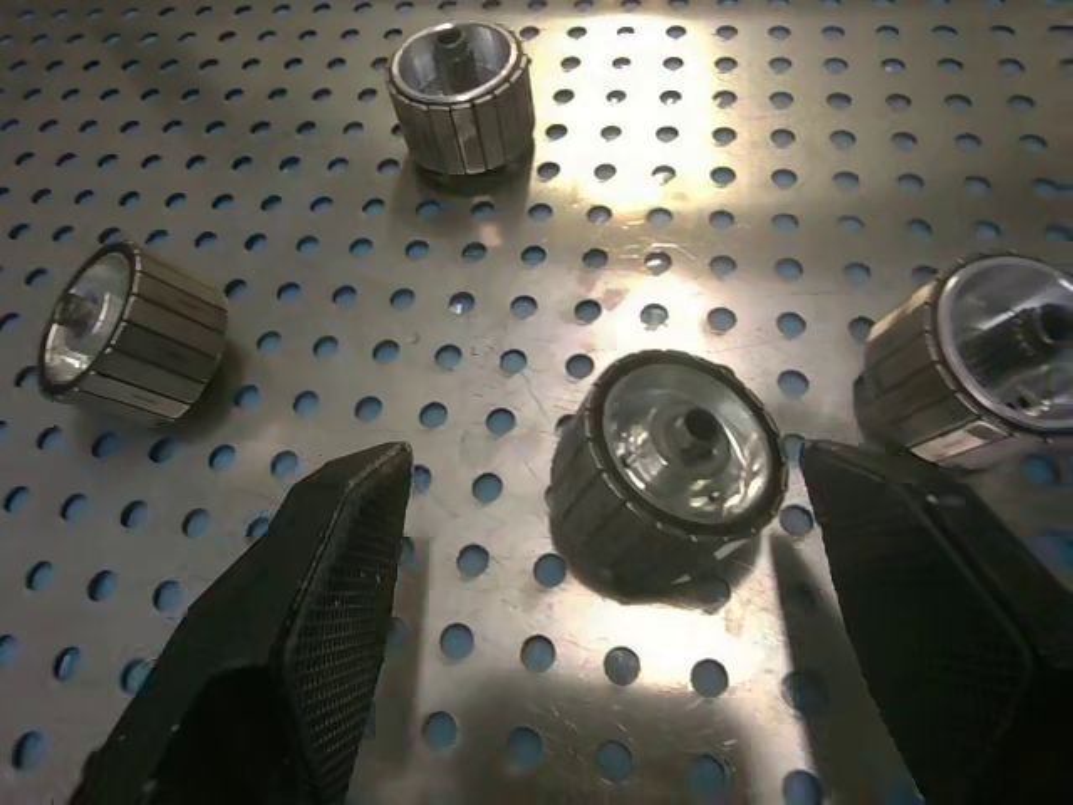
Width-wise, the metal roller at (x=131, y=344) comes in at 34 mm.
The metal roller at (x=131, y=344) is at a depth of 128 mm.
